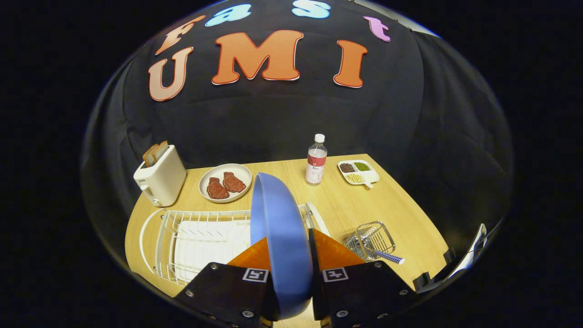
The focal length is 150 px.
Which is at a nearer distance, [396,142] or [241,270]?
[241,270]

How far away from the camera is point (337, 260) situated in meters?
0.081

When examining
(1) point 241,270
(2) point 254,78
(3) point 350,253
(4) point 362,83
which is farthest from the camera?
(4) point 362,83

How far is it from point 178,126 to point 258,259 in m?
0.726

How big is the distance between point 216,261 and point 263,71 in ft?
2.298

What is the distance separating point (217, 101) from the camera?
0.481 metres

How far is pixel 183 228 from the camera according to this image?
30.5 cm

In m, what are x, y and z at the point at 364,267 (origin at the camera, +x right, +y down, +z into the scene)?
(0.041, 0.066, 0.062)

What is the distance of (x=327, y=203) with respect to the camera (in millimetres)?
443

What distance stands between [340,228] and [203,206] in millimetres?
410

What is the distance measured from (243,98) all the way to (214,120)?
6.56 inches

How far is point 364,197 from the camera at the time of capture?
0.464 meters

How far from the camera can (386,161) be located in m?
0.805

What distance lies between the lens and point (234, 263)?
7.4 cm

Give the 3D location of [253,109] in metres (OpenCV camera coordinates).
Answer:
(-0.167, -0.281, 0.538)

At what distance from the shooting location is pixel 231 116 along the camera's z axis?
1.766 feet

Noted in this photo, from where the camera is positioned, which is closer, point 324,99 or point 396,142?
point 324,99
